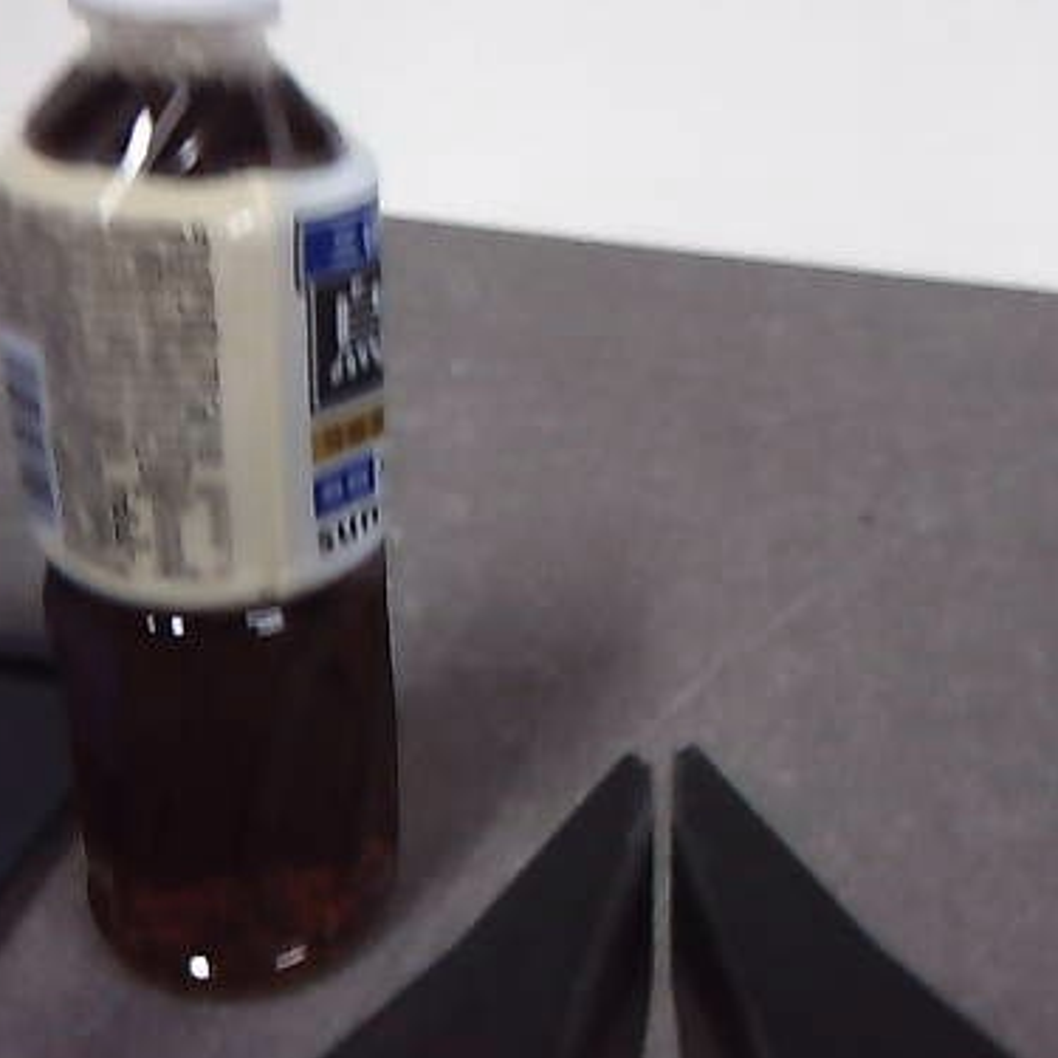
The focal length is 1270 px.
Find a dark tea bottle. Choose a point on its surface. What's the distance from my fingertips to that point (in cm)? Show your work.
Where the fingertips would meet: at (664, 794), depth ≈ 12.3 cm
Dark tea bottle: at (184, 232), depth ≈ 18.3 cm
Forward = object depth − fingertip depth = 18.3 − 12.3 = 6.0 cm
Right of the fingertips ≈ -6.8 cm
Down from the fingertips ≈ -6.7 cm
Distance = √(forward² + right² + down²) = √(6.0² + (-6.8)² + (-6.7)²) = 11.3 cm
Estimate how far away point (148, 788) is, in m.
0.233
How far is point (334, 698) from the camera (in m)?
0.236
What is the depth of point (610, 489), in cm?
46.1
